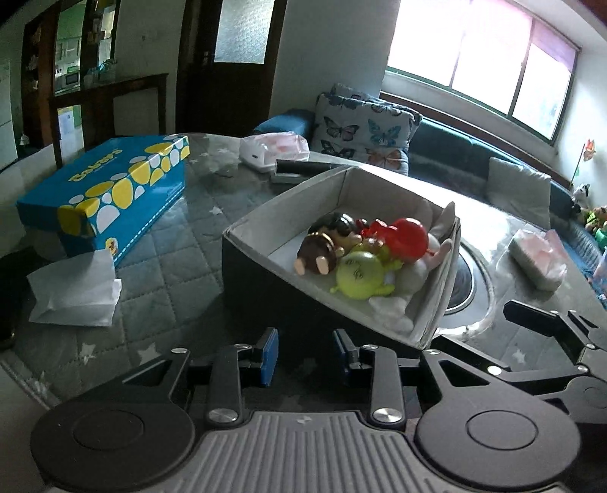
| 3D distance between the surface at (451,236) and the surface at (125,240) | 408 millimetres |
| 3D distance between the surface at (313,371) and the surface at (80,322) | 230 millimetres |
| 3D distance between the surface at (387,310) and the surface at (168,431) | 229 millimetres |
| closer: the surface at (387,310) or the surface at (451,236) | the surface at (387,310) |
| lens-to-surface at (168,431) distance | 50 millimetres |
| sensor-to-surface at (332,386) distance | 219 millimetres |
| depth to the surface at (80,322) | 206 millimetres |
